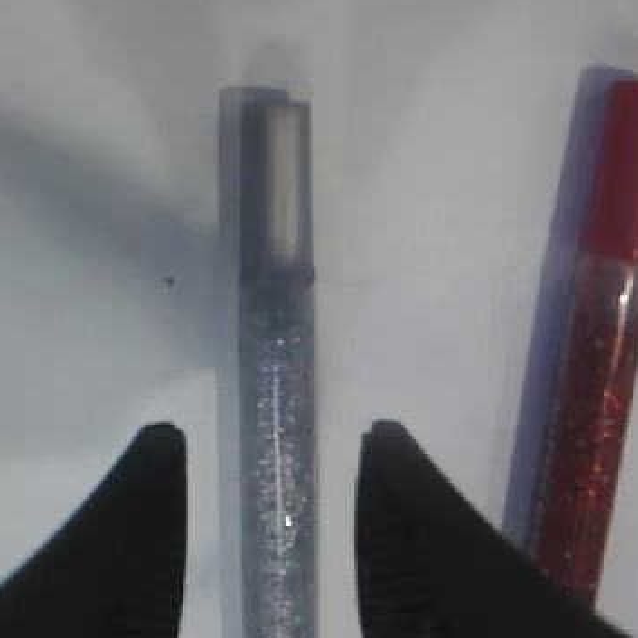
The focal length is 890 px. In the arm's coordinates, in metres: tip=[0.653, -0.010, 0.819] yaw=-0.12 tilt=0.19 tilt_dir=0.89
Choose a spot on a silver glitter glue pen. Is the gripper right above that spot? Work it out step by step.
Silver glitter glue pen: pixel (275, 441)
Spot straight below the gripper: (246, 377)
Gap right in the picture ≈ 0.006 m
Gap up in the picture ≈ -0.012 m
Picture right, in the arm's axes = (cos(yaw), sin(yaw)) = (cos(-0.12), sin(-0.12)) = (0.993, -0.120)
Picture up, in the arm's axes = (-sin(yaw), cos(yaw)) = (0.120, 0.993)
Move = gap right * picture right + gap up * picture up = 0.006 * (0.993, -0.120) + (-0.012) * (0.120, 0.993) = (0.005, -0.013) m
Target = tip + move = (0.653, -0.010) + (0.005, -0.013) = (0.658, -0.023) m
Distance to move = sqrt(0.005^2 + (-0.013)^2) = 0.014 m
Lined up (within 0.02 m)? 0.014 < 0.02, so yes
